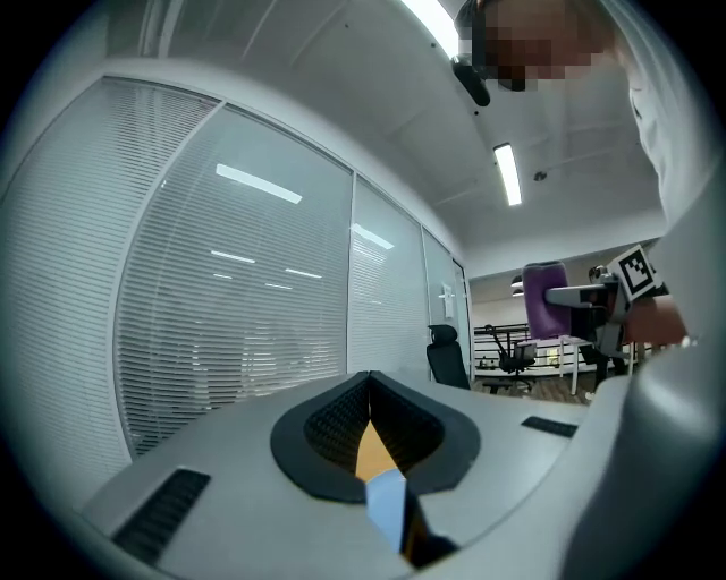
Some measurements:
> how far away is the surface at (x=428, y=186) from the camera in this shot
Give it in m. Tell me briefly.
2.59 metres, roughly.
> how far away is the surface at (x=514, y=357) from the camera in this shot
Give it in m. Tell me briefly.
2.15 metres, roughly.
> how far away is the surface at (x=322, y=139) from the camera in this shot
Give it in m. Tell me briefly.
1.05 metres, roughly.
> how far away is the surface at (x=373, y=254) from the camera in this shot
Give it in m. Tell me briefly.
1.26 metres, roughly.
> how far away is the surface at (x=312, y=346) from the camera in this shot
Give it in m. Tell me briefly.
0.82 metres, roughly.
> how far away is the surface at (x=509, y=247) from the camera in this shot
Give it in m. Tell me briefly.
2.82 metres, roughly.
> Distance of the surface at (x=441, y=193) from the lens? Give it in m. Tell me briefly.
2.82 metres or so.
